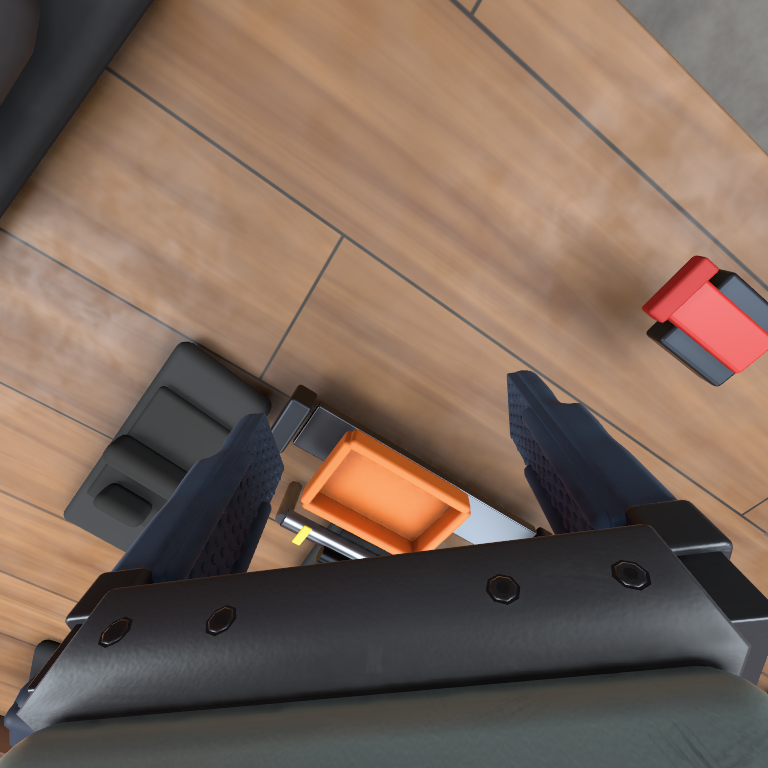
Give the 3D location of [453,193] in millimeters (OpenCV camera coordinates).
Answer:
(47, -128, 255)

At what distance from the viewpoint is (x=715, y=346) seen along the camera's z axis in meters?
0.221

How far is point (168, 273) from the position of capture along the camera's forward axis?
0.948 ft

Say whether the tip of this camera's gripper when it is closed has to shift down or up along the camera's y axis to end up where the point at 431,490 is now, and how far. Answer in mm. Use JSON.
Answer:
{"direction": "down", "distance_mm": 61}

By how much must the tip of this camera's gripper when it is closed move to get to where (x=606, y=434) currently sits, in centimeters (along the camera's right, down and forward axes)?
(5.6, -0.3, -5.4)

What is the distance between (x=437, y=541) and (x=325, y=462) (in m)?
0.108

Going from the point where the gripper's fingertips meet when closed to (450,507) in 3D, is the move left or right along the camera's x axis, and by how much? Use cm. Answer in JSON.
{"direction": "right", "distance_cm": 5.1}

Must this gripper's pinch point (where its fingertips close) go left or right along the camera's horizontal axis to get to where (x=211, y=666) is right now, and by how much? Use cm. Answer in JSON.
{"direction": "left", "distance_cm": 2.6}

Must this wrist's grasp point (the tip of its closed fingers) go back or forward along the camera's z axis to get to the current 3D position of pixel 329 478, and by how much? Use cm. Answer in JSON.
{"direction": "forward", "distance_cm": 14.2}

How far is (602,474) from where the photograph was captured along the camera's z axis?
0.085 meters

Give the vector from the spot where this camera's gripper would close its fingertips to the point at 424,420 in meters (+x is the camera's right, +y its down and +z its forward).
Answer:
(0.034, 0.016, 0.181)

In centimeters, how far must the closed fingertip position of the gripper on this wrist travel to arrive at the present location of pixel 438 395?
17.5

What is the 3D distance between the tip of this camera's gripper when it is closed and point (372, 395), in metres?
0.173

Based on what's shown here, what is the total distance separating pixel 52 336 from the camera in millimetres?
318

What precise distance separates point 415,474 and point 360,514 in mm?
70

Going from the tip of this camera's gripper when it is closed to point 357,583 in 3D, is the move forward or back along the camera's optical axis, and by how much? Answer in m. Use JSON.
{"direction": "back", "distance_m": 0.092}

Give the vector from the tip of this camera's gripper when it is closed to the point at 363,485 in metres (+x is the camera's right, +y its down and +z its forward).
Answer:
(-0.018, 0.063, 0.144)

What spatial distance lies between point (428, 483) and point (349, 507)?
0.246 ft

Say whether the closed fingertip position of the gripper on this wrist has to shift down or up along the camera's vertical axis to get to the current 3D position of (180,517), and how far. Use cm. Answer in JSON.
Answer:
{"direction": "down", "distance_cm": 1.9}

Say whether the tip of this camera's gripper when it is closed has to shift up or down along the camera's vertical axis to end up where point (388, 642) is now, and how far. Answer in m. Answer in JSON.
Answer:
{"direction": "down", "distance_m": 0.019}
